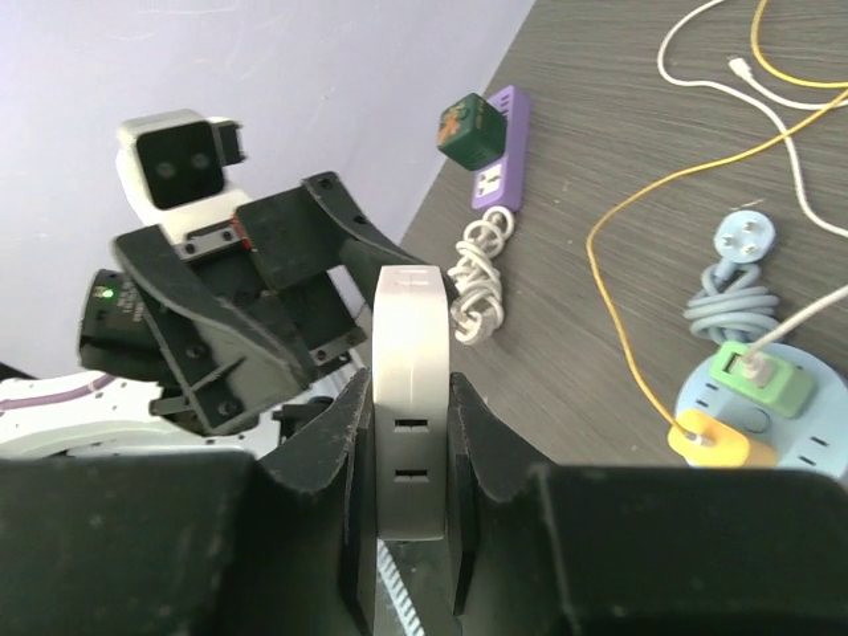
Question: If the green cube at <464, 130> slid into the green plug at <758, 378>, which way would the green plug at <758, 378> get knocked from the camera's view, right or left?
Answer: right

Question: Which direction, right or left, must x grow across the image so that the yellow plug at <709, 439> gets a smaller x than the green cube at <464, 130>?
Answer: left

Question: If the camera were level and pointing due north, would the yellow plug at <709, 439> be toward the east or west?
Answer: east

